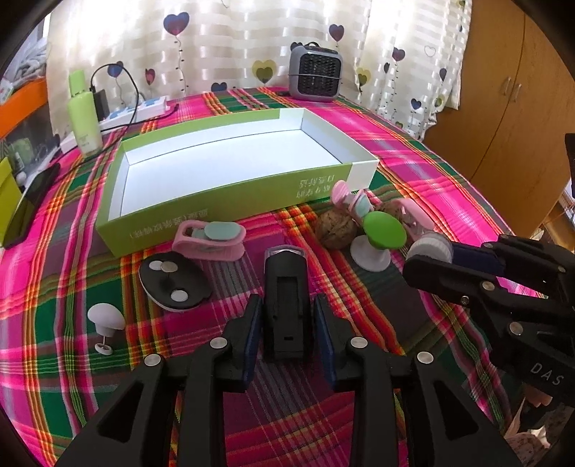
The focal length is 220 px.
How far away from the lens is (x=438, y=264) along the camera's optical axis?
9.0 cm

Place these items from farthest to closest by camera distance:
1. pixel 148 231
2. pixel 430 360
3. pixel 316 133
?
pixel 316 133, pixel 148 231, pixel 430 360

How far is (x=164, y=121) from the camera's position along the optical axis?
0.298 m

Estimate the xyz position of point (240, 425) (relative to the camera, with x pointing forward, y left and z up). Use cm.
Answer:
(8.4, 2.4, -9.3)

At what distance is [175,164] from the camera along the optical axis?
0.209 m

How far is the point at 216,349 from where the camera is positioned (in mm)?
72

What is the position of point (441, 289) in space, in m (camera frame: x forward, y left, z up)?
(0.088, -0.075, -0.022)

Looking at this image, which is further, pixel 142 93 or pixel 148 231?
pixel 142 93

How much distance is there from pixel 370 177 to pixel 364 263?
9.7 cm

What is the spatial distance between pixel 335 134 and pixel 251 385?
25.2 centimetres

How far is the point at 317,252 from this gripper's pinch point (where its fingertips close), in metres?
0.045

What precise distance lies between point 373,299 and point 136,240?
17.0 cm

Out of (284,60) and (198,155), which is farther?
(284,60)

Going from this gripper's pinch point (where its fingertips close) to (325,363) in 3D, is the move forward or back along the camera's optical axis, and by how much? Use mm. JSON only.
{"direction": "back", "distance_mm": 54}

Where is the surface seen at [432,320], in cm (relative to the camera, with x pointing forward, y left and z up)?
(12.9, -10.6, -5.5)

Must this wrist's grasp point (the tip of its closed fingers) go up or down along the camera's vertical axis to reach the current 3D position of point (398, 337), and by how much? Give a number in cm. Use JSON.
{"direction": "down", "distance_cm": 2.5}

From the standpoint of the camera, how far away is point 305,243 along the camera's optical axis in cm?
16.1

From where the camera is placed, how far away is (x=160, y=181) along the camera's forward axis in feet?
0.623

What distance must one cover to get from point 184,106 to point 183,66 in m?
0.153

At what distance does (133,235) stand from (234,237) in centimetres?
7.5

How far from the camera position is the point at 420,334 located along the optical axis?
12.2 centimetres

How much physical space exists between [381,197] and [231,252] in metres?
0.158

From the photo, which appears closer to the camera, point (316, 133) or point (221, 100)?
point (316, 133)

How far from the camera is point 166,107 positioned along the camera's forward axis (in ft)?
1.143

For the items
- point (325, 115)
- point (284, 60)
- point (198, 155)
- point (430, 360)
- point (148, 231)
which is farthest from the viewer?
point (284, 60)

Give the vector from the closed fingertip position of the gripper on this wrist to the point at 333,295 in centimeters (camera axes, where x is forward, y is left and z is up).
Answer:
(0.7, -3.0, 0.2)

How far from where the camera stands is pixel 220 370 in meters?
0.066
